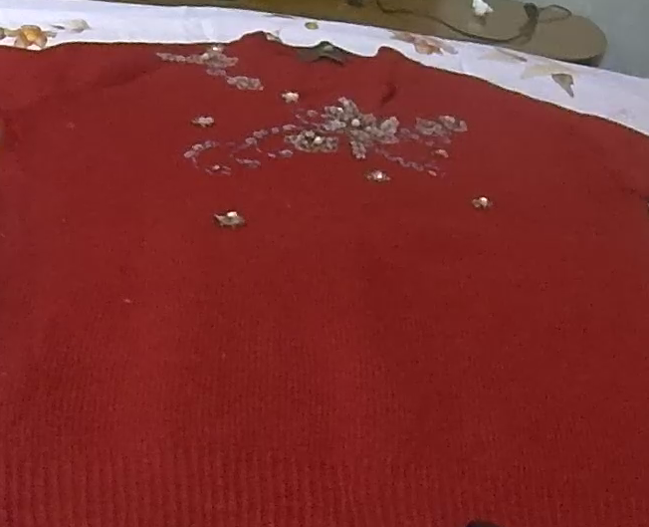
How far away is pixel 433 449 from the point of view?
0.884ft

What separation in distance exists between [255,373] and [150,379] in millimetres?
41

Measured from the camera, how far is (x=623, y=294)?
15.25 inches

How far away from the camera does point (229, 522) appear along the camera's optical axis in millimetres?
226

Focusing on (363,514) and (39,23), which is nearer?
(363,514)

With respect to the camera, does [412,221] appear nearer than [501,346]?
No

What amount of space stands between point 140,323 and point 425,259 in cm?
15.3

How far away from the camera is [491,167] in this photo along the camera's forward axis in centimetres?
49.2

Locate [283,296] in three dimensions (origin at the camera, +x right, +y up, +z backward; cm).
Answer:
(-1.8, -1.5, -32.9)

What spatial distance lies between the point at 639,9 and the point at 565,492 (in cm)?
148.4

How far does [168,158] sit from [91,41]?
9.53 inches

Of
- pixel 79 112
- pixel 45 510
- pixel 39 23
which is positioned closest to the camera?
pixel 45 510

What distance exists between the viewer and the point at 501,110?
0.581 metres

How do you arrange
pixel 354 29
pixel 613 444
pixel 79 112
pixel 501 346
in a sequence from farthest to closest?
1. pixel 354 29
2. pixel 79 112
3. pixel 501 346
4. pixel 613 444

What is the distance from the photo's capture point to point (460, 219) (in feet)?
1.391

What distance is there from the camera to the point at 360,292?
1.126 feet

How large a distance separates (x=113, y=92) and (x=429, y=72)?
26.9cm

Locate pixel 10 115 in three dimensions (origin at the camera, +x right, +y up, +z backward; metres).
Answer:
(-0.200, 0.101, -0.447)

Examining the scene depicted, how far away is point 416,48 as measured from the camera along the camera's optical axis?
718 millimetres

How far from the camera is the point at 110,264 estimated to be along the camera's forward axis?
33.0 cm

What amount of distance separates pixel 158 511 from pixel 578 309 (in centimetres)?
24.1

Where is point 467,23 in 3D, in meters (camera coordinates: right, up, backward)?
(0.238, 0.390, -1.148)

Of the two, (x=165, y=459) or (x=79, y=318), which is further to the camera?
(x=79, y=318)
